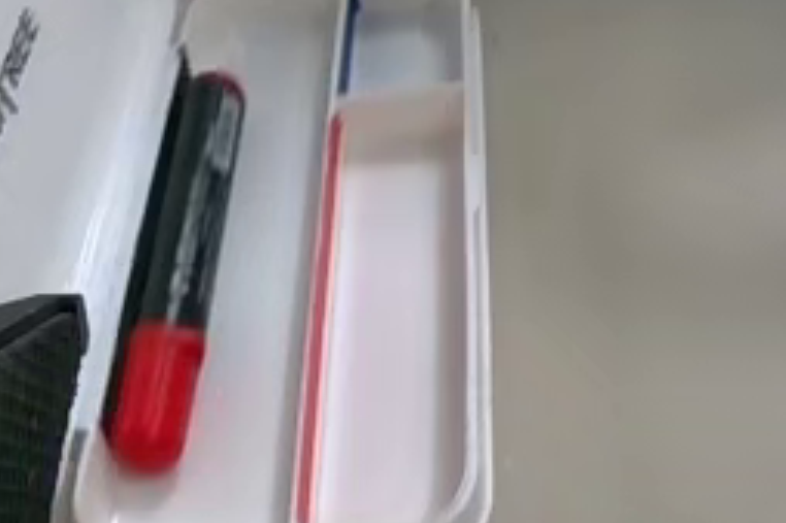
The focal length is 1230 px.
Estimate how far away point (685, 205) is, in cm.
28.6
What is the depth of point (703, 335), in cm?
25.8
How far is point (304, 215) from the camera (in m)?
0.298
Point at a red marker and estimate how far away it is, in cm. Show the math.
Position in the image: (177, 292)
Edges: (142, 264), (214, 280)
Apparent size = √((214 - 142)² + (280 - 264)²) = 74 px
Actual size ≈ 1.6 cm
Depth = focal length × actual size / apparent size = 1230 × 1.6 / 74 = 26.6 cm
